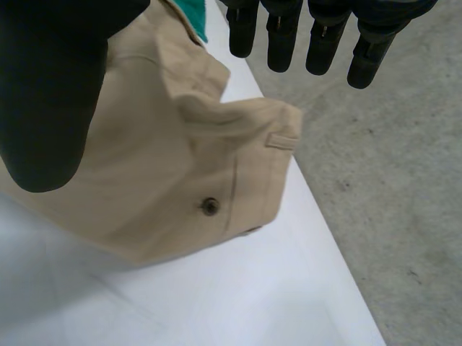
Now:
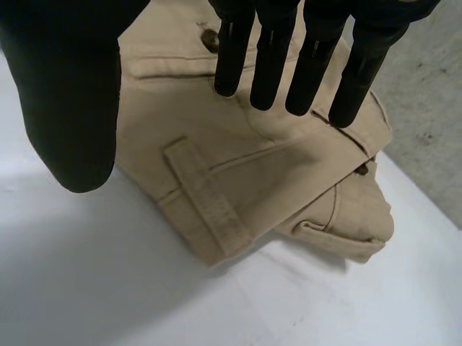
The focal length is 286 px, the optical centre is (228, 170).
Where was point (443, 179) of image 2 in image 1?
[348, 224]
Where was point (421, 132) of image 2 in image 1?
[342, 179]
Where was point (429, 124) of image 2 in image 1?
[349, 174]
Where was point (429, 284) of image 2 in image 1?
[267, 316]
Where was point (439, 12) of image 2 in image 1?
[379, 80]
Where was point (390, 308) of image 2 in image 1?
[206, 333]
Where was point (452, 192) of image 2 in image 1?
[352, 236]
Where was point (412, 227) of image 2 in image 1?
[288, 264]
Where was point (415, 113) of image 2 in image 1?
[341, 161]
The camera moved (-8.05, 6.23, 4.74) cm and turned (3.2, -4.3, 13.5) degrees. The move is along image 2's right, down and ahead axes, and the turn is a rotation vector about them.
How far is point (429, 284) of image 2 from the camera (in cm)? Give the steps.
In image 1: (267, 316)
Lens distortion: small
Corrected for the turn = (267, 316) rotated by (-3.2, 4.3, -13.5) degrees = (327, 323)
Shift in x = 327 - 429 = -102 px
Pixels from centre = 327 - 228 = 99 px
Depth = (focal length * move right - pixels from centre * move ahead) / shift = (286 * (-8.05) - 99 * 4.74) / (-102) = (-2302.3 - 469.26) / (-102) = -2771.56 / (-102) = 27.2 cm
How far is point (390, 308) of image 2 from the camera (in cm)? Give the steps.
In image 1: (206, 333)
Lens distortion: small
Corrected for the turn = (206, 333) rotated by (-3.2, 4.3, -13.5) degrees = (269, 353)
Shift in x = 269 - 390 = -121 px
Pixels from centre = 269 - 228 = 41 px
Depth = (focal length * move right - pixels from centre * move ahead) / shift = (286 * (-8.05) - 41 * 4.74) / (-121) = (-2302.3 - 194.34) / (-121) = -2496.64 / (-121) = 20.6 cm
